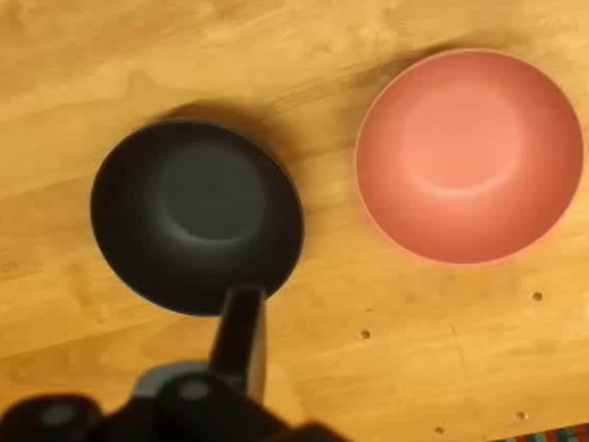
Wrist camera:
Pixel (320,370) and pixel (316,75): which one is nearer to the camera?
pixel (316,75)
So how far away from us is pixel (549,280) in this picture? Use centimeters.
around 66.1 cm
How far off is pixel (138,106) from whoever took this picture? Use centimeters.
around 63.7 cm
Could you estimate how far pixel (153,208) is from the camera? Use centimeters.
around 66.2 cm
Find the depth of pixel (56,154). Use centimeters.
around 66.5 cm
How far does pixel (408,82) lie from the point of view of this shot? Use centimeters.
around 58.6 cm
